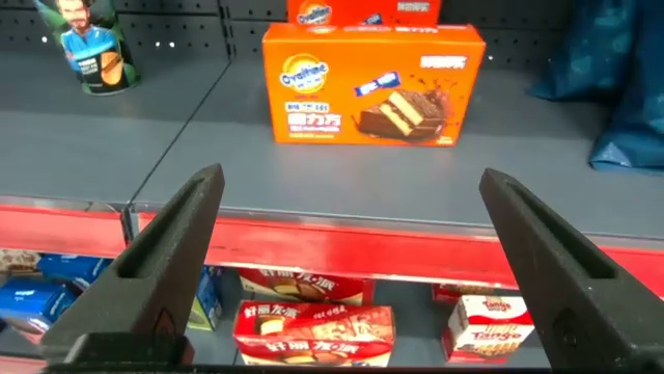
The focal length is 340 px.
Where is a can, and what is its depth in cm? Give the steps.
Pixel: (93, 47)
Opposite edges: (64, 50), (119, 30)
Span in pixels = √((119 − 64)² + (50 − 30)²) = 59 px
Actual span ≈ 6.1 cm
Distance from the camera = focal length × actual span ÷ span in pixels = 340 × 6.1 ÷ 59 = 35.2 cm
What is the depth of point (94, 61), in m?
0.374
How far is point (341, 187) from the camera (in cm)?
29.0
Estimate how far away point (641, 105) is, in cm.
29.4
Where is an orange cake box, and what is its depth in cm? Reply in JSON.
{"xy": [370, 84], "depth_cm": 30.0}
